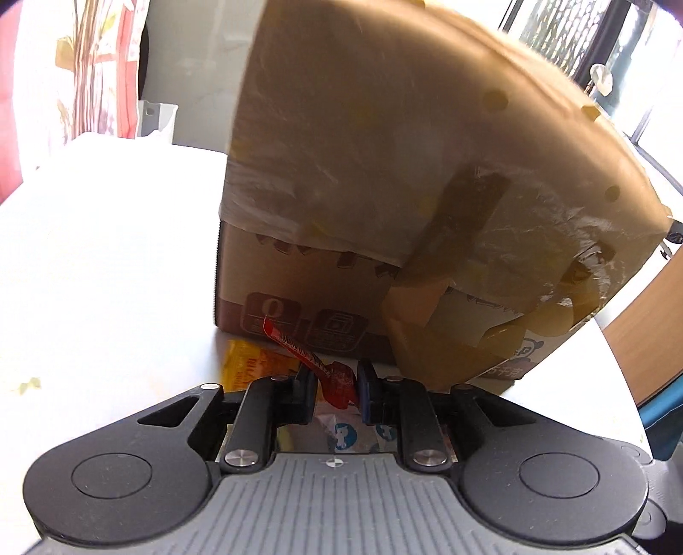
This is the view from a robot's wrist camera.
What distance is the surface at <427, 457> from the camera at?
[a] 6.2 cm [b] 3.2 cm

[a] 6.2 cm

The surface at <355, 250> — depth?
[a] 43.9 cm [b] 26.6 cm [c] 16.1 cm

[c] 16.1 cm

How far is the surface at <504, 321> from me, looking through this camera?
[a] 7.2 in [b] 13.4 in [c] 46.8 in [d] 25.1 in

[a] 7.2 in

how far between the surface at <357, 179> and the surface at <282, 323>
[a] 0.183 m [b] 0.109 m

[b] 0.109 m

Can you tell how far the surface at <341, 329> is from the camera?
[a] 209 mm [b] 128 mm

[a] 209 mm

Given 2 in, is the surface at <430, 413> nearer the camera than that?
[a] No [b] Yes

[a] No

